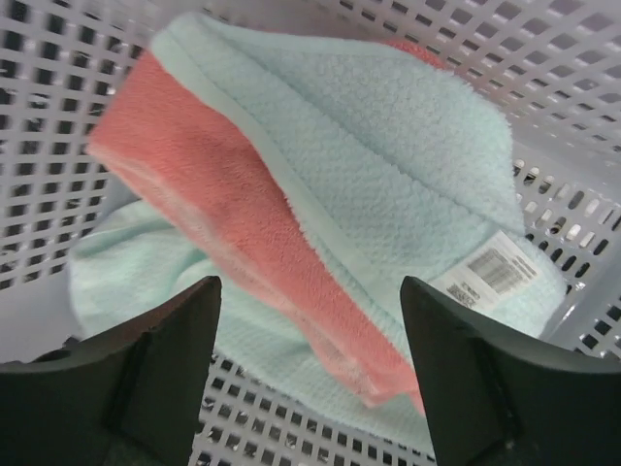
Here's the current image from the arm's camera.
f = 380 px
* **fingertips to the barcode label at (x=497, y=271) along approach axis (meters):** 0.013
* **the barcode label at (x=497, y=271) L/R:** right
